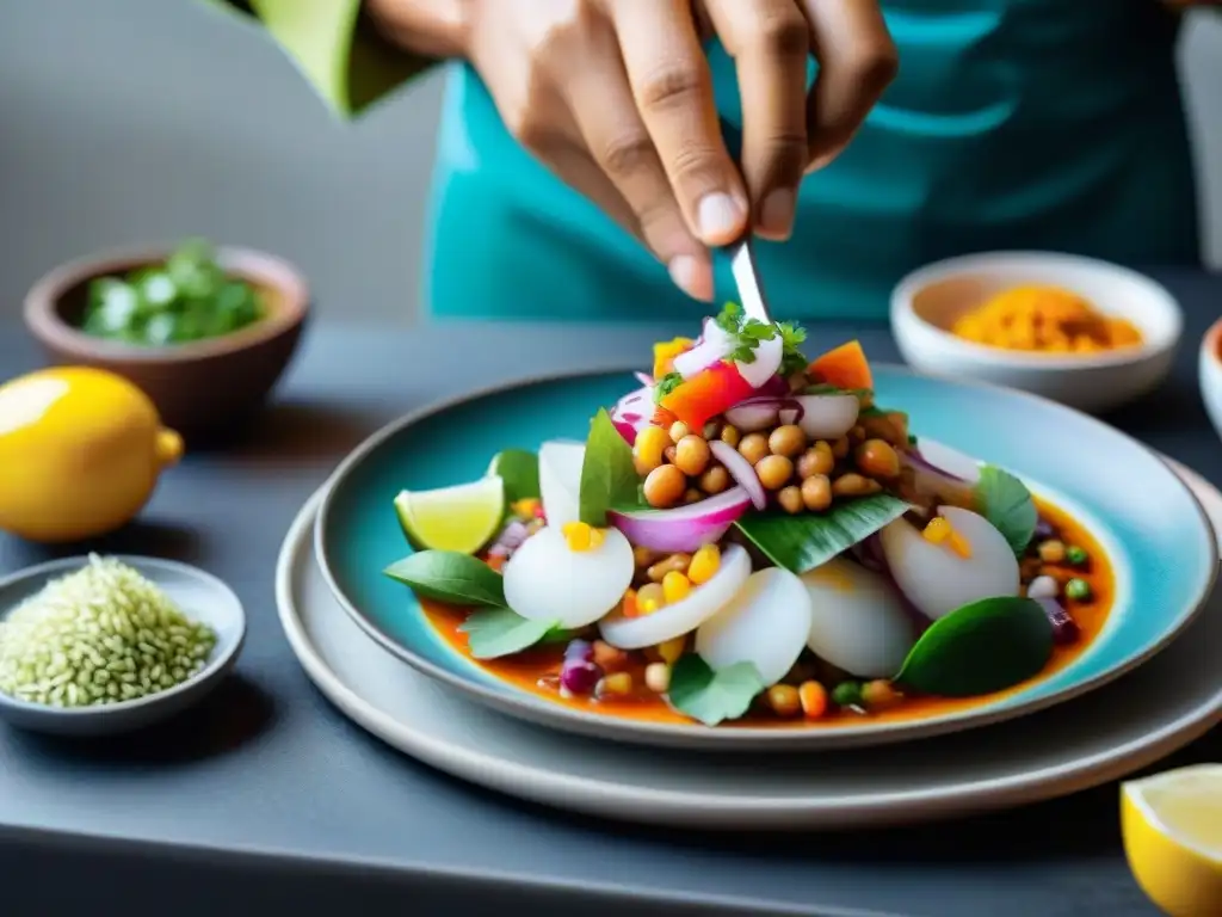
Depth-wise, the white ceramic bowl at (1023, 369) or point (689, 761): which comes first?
point (689, 761)

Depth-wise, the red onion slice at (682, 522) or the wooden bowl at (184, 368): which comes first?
red onion slice

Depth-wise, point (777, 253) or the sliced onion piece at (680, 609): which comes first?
sliced onion piece at (680, 609)

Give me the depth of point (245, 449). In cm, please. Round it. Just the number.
85

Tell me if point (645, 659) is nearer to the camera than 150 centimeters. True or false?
True.

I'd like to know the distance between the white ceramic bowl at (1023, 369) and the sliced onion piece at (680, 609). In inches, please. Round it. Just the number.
9

